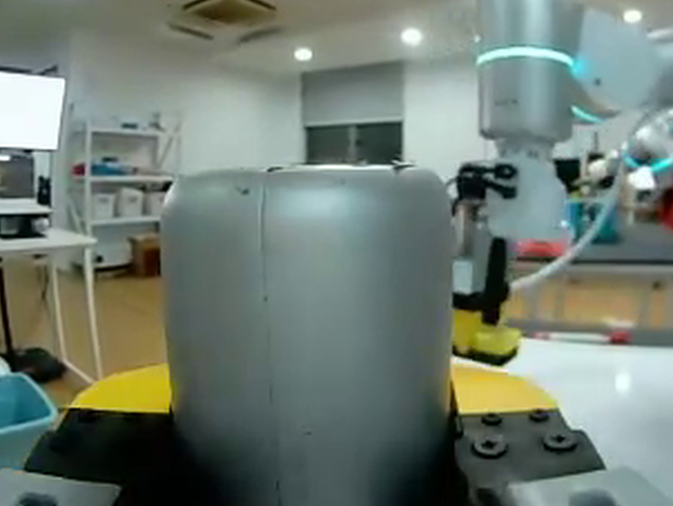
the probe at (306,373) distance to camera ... 7.0 cm.
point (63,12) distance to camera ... 348.8 cm.
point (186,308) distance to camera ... 7.6 cm.
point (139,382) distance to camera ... 9.6 cm.
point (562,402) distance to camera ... 47.4 cm.
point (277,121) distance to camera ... 613.0 cm.
